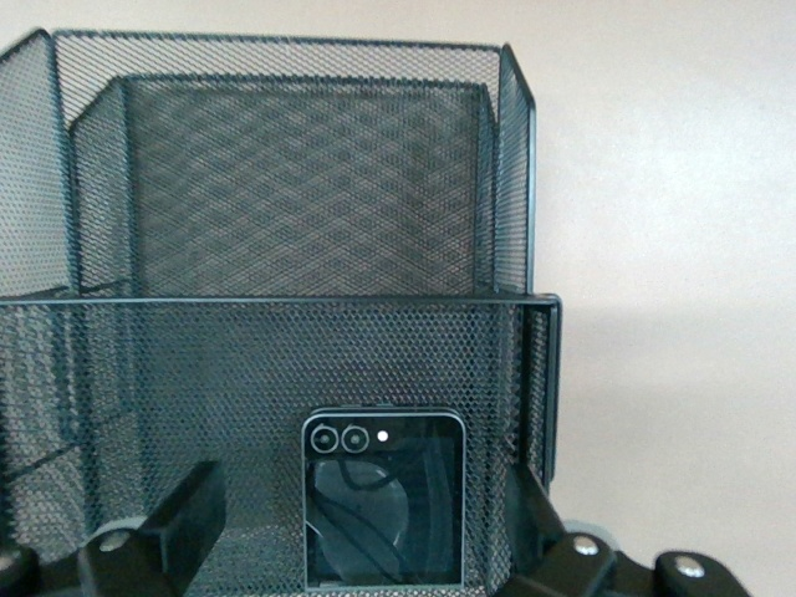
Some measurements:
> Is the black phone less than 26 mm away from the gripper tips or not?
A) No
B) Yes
A)
